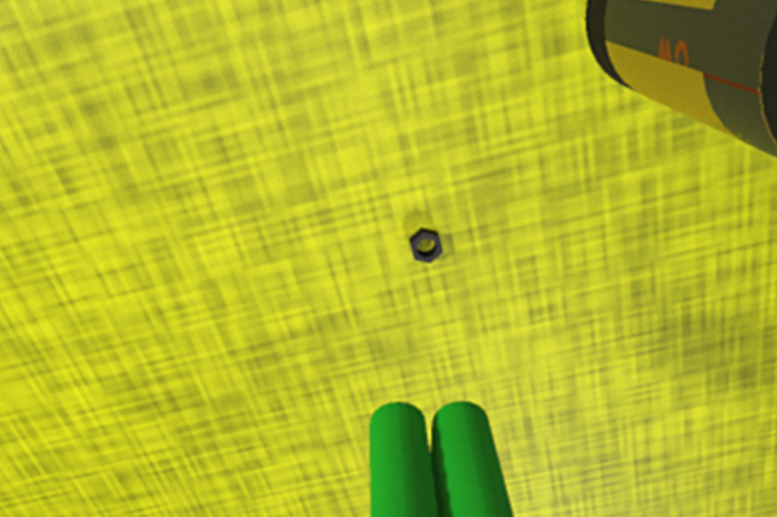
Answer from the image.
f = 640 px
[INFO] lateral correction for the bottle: right
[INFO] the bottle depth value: 10.8 centimeters
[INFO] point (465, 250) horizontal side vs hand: right
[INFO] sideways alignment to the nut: right: 0.9 centimeters
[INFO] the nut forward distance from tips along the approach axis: 9.6 centimeters
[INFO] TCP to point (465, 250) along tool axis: 10.0 centimeters
